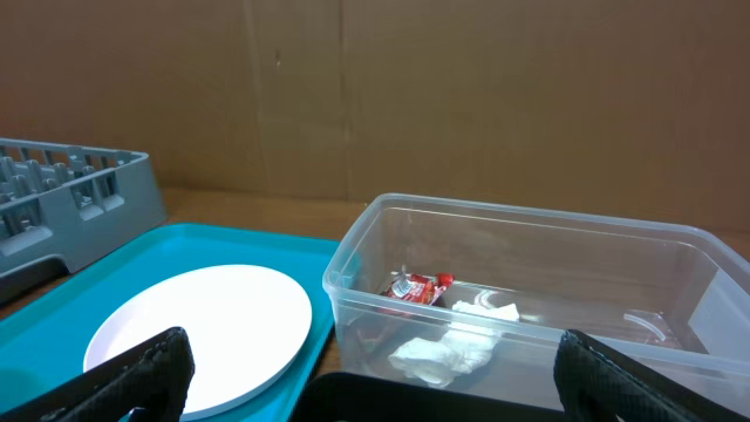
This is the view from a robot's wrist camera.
Between the teal tray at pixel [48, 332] and the plate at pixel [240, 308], the end-of-arm tool is nearest to the plate.
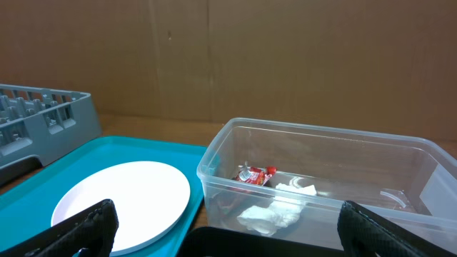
Between the teal tray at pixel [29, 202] and the plate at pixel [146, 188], the end-of-arm tool is nearest to the plate.
